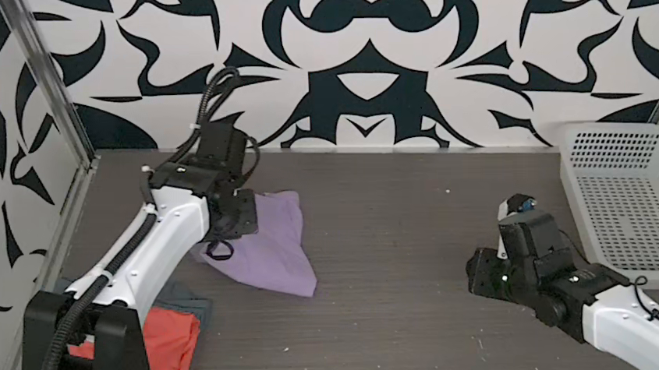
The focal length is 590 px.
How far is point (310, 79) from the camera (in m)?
1.149
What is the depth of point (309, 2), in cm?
103.0
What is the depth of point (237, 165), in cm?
76.1
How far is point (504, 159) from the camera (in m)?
1.245
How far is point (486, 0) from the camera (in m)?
1.029
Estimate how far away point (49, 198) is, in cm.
115.9
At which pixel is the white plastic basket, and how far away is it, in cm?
(650, 209), 113.9 cm
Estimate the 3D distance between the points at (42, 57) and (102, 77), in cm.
10.8
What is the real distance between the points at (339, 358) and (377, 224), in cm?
27.7
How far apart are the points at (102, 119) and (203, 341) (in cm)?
54.3
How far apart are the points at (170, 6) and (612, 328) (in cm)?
85.9
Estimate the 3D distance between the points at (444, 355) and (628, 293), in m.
0.397
